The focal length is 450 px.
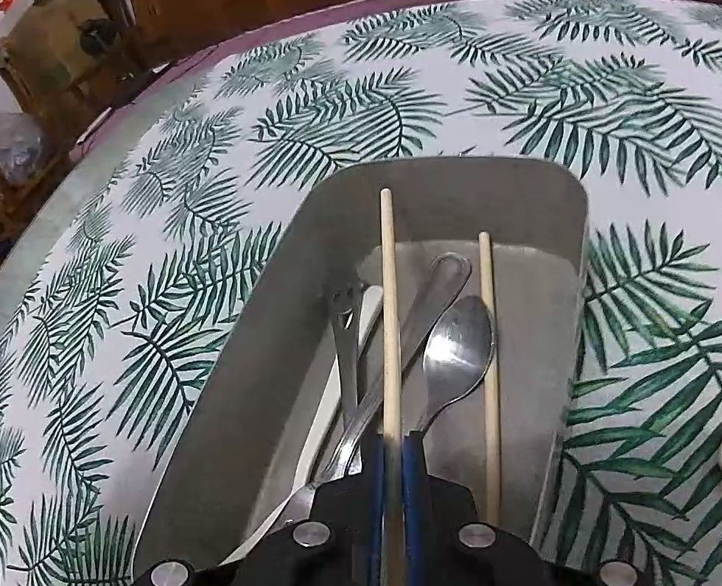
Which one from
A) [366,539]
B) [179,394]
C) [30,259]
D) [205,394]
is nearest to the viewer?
[366,539]

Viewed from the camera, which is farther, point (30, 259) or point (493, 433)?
point (30, 259)

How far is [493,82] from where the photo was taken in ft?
1.061

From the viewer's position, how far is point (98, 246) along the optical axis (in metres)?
0.414

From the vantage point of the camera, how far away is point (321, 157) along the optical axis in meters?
0.335

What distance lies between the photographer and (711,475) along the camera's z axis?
117 mm

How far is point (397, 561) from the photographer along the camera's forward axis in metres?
0.101

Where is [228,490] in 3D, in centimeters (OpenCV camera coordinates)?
(-5.4, 7.7, 16.3)

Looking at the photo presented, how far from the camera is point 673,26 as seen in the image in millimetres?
310

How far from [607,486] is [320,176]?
0.266 meters

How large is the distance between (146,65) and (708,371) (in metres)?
2.071

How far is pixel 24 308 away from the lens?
43.1 cm

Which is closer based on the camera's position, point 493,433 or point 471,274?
point 493,433

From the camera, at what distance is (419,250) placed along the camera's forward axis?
0.231m

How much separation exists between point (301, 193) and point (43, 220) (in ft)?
1.871

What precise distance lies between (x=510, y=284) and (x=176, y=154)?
0.423 m

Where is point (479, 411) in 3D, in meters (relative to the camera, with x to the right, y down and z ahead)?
(0.046, 0.046, 0.168)

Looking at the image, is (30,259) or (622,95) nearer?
(622,95)

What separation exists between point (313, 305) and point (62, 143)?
1758mm

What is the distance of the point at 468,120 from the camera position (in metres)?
0.297

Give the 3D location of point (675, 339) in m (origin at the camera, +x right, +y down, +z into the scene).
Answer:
(0.129, 0.016, 0.153)

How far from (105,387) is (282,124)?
0.901 feet

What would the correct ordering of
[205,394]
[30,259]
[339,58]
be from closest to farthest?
1. [205,394]
2. [339,58]
3. [30,259]
